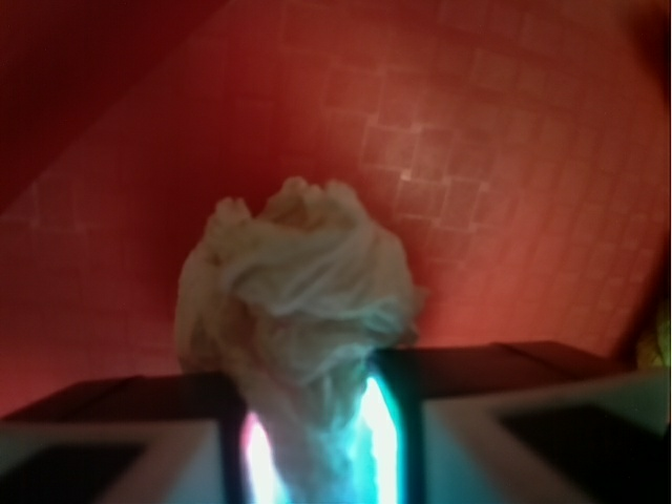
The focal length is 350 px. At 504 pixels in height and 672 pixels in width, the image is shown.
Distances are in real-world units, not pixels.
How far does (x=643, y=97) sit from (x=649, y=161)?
0.014 metres

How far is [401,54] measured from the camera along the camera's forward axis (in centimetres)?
5.6

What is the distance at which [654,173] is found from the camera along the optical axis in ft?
0.227

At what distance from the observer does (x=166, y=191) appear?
0.198 ft

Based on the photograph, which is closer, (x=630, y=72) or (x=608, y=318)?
(x=630, y=72)

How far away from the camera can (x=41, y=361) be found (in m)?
0.071

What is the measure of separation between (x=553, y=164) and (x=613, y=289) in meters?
0.040

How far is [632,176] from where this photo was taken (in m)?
0.069

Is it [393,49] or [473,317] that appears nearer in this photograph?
[393,49]

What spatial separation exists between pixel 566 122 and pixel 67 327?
108 mm

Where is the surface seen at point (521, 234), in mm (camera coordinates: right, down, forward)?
(43, -5, 72)

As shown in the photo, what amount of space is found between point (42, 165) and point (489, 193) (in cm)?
8.2

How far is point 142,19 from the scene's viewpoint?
0.049 metres

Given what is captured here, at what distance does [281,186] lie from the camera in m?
0.061

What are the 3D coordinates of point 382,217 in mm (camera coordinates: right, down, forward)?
(12, -8, 67)

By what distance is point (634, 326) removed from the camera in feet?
0.285

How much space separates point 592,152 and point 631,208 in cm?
1.9

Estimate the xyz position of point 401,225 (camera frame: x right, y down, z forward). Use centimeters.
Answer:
(1.6, -0.6, 6.8)

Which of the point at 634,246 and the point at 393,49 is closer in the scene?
the point at 393,49

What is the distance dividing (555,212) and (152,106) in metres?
0.080

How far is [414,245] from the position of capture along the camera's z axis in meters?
0.070
